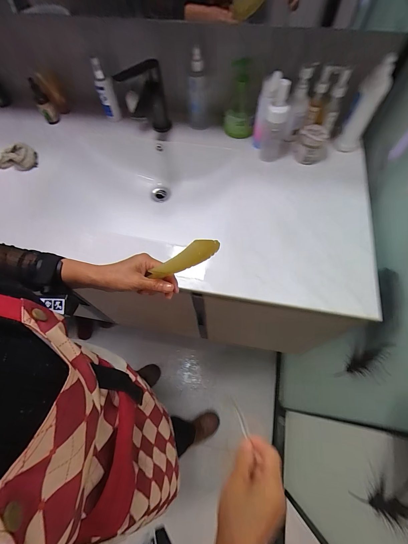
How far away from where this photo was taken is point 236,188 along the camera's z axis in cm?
73.6

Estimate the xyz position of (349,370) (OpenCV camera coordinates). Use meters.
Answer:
(0.340, 0.232, 0.606)

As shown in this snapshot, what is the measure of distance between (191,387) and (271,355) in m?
0.419

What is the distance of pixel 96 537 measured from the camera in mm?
354

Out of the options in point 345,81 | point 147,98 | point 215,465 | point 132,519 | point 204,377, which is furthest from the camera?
point 204,377

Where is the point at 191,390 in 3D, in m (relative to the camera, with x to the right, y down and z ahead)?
(-0.060, 0.566, 1.231)

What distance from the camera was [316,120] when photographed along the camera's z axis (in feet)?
2.173

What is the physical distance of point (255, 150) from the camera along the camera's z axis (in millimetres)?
687

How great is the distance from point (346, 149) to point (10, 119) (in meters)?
0.945

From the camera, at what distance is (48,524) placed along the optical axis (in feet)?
0.626

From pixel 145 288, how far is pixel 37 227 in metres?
0.563

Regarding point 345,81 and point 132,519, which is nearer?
point 132,519

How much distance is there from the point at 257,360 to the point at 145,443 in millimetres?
779

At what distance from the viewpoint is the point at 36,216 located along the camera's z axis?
75.1 centimetres

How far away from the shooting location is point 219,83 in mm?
644

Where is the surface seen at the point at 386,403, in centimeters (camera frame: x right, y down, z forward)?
(33.9, 24.5, 48.2)

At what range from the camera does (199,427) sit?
1084mm

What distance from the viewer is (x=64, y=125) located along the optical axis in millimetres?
767

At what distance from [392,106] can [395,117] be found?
0.024 m

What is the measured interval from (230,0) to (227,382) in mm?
1428

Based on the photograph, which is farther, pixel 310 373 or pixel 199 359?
pixel 199 359

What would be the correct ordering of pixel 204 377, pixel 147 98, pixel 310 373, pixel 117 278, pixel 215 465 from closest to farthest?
pixel 117 278 < pixel 147 98 < pixel 310 373 < pixel 215 465 < pixel 204 377

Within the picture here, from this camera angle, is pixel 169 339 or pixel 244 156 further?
pixel 169 339
